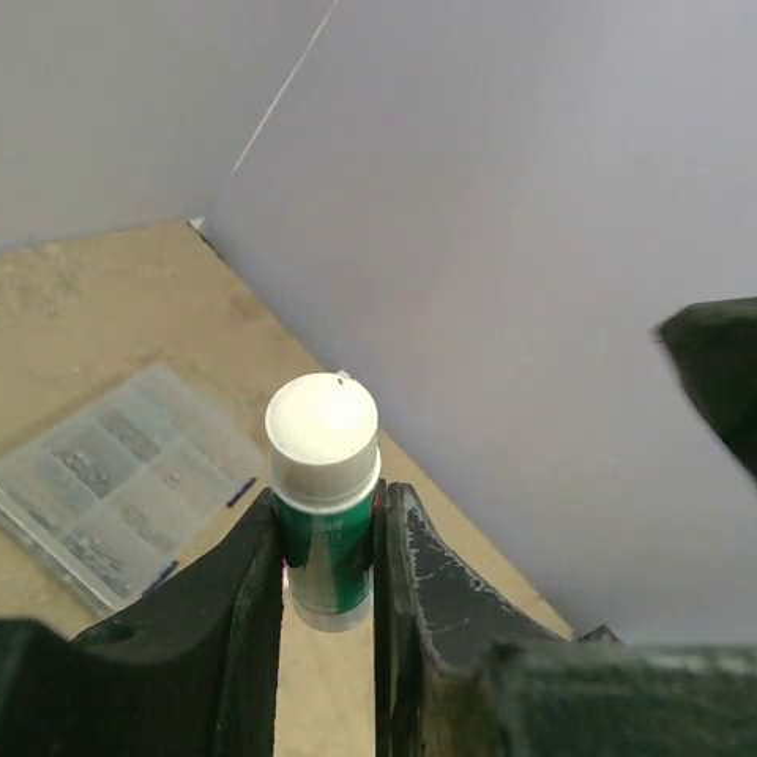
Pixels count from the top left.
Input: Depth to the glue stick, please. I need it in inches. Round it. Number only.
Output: 4
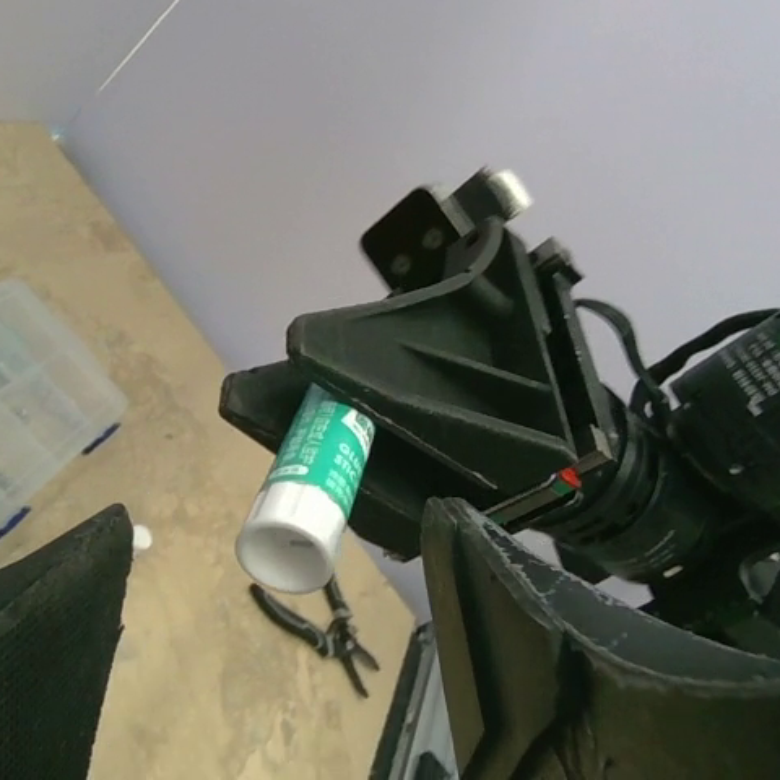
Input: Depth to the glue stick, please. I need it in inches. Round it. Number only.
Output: 5
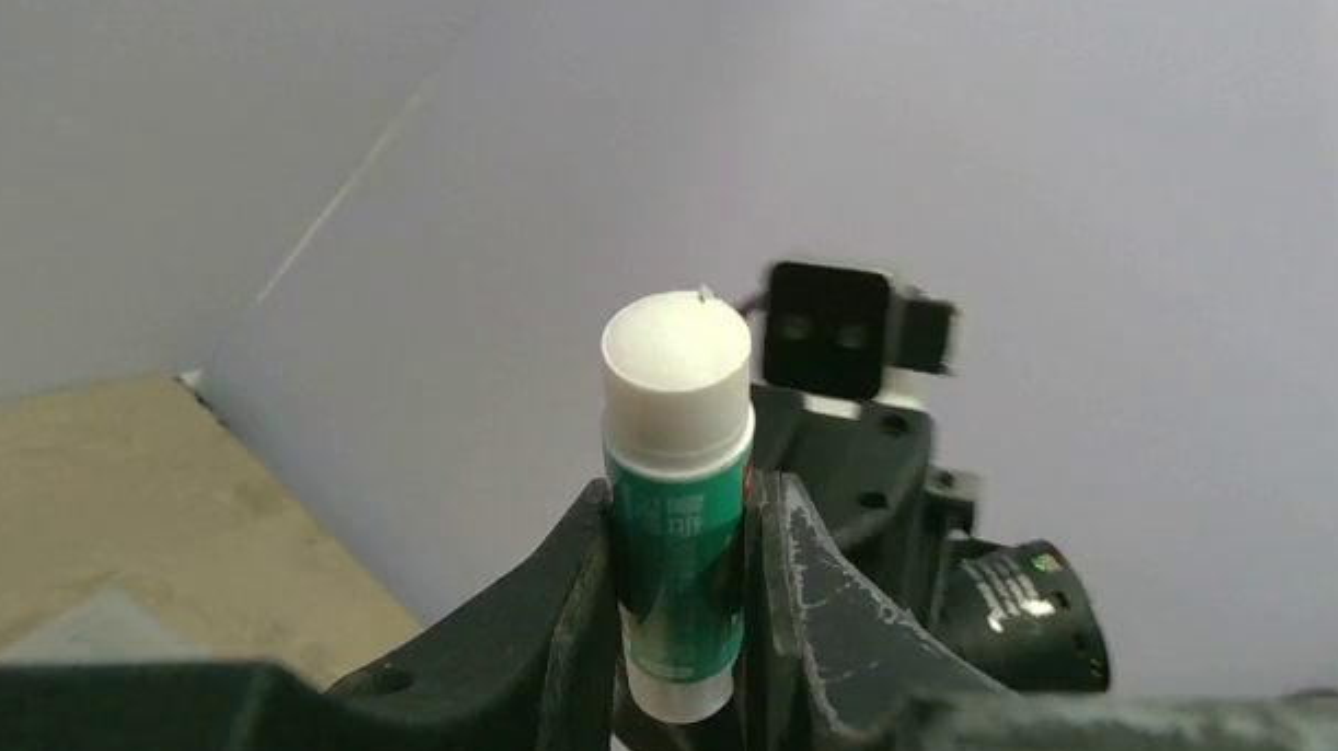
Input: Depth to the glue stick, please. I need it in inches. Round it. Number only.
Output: 4
